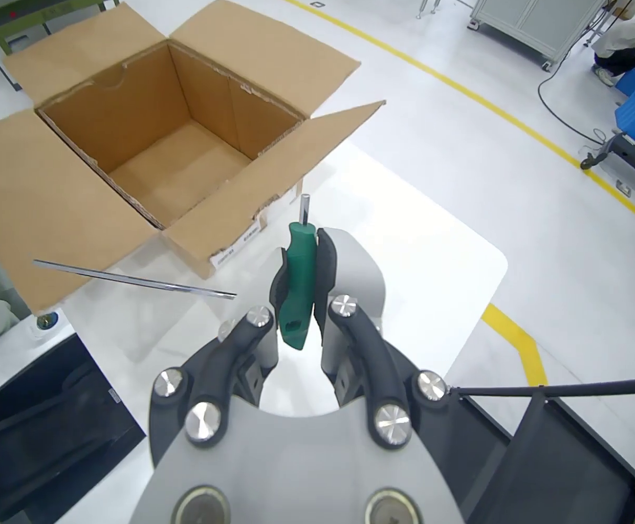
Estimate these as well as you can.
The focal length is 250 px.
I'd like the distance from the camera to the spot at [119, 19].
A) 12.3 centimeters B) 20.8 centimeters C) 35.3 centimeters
C) 35.3 centimeters
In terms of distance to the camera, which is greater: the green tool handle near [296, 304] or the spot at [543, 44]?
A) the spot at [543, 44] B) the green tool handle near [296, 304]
A) the spot at [543, 44]
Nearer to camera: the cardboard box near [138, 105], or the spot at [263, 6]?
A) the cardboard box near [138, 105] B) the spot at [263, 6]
A) the cardboard box near [138, 105]
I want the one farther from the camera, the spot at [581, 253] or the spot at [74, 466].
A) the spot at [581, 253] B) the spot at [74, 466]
A) the spot at [581, 253]
